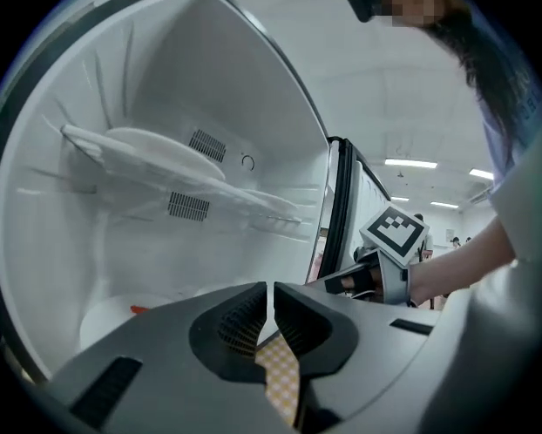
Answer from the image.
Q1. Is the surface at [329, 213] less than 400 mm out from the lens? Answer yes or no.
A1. Yes.

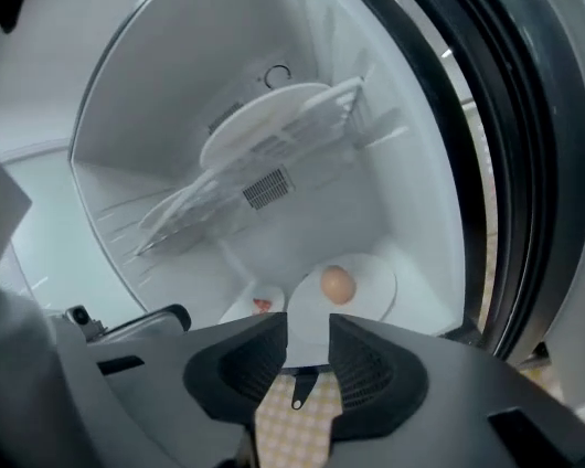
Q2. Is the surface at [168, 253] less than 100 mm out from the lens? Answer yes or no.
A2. No.

